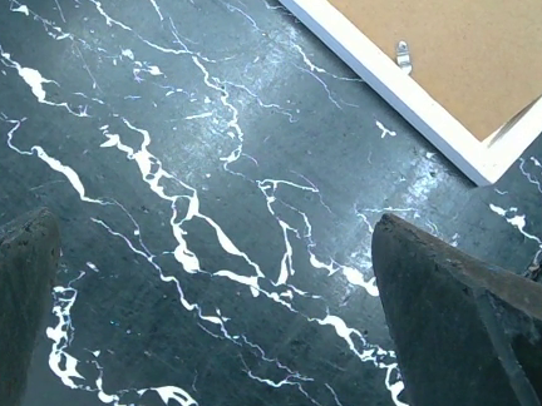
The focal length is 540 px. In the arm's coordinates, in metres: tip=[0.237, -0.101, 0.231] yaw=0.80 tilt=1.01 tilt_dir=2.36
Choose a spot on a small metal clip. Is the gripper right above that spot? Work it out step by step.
Small metal clip: pixel (403, 62)
Spot straight below the gripper: (215, 226)
Gap right in the image ≈ 0.126 m
Gap up in the image ≈ 0.110 m
Image right, in the arm's axes = (cos(yaw), sin(yaw)) = (cos(0.80), sin(0.80)) = (0.697, 0.717)
Image up, in the arm's axes = (-sin(yaw), cos(yaw)) = (-0.717, 0.697)
Move = gap right × image right + gap up × image up = 0.126 × (0.697, 0.717) + 0.110 × (-0.717, 0.697) = (0.009, 0.167) m
Target = tip + move = (0.237, -0.101) + (0.009, 0.167) = (0.246, 0.066) m
Length of the move = √(0.009² + 0.167²) = 0.167 m
Lined up (within 0.02 m)? 0.167 ≥ 0.02, so no
